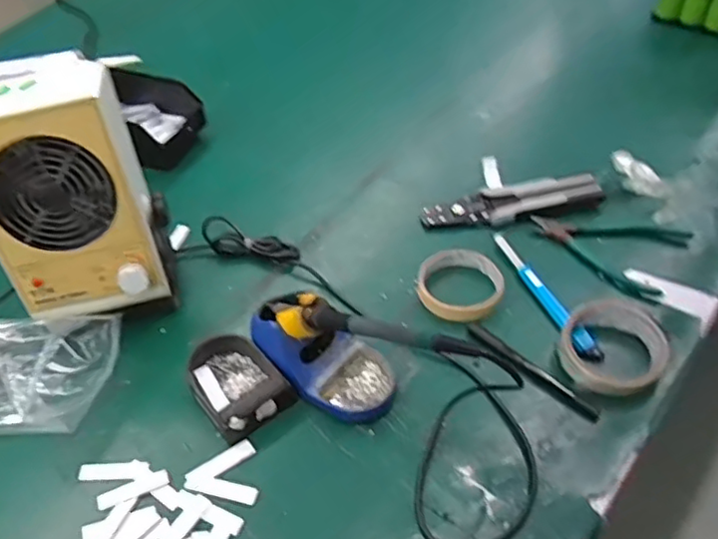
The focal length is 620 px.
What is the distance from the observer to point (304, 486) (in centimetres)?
52.1

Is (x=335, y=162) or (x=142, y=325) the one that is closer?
(x=142, y=325)

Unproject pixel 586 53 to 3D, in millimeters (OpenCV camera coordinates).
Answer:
(300, -287, 913)

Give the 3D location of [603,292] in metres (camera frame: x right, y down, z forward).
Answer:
(0.236, 0.025, 0.648)

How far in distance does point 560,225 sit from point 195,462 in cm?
45.8

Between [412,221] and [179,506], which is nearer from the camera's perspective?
[179,506]

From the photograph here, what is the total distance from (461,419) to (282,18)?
657 mm

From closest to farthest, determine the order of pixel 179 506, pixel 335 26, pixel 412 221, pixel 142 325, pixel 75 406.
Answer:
pixel 179 506 → pixel 75 406 → pixel 142 325 → pixel 412 221 → pixel 335 26

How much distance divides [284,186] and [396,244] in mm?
192

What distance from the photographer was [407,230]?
73.2 cm

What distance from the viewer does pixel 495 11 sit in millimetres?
944

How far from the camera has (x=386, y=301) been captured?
65.8 cm

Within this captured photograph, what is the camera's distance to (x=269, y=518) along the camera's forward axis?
1.648 ft

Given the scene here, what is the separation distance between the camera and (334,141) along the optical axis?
2.719 feet

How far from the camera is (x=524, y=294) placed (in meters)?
0.655

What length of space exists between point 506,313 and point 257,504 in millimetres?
306

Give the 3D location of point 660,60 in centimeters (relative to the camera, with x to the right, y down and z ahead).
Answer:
(39.8, -27.6, 92.4)

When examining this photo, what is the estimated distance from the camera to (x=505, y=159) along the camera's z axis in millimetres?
797

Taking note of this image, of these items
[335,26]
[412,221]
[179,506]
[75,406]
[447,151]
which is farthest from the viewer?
[335,26]

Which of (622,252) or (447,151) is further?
(447,151)

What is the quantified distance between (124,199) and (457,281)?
0.348 meters

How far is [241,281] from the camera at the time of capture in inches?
27.10

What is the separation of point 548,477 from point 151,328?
412mm
